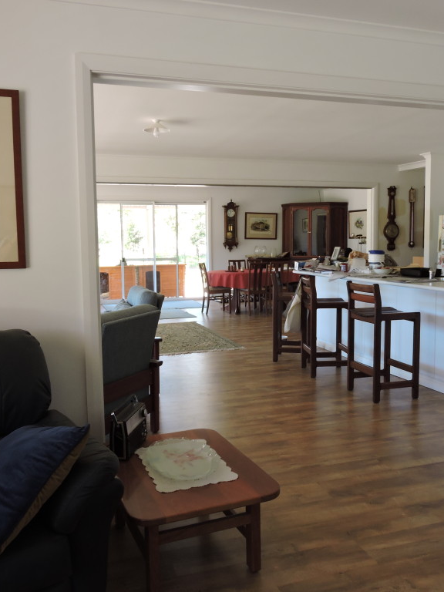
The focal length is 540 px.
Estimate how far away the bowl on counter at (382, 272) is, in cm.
558.2
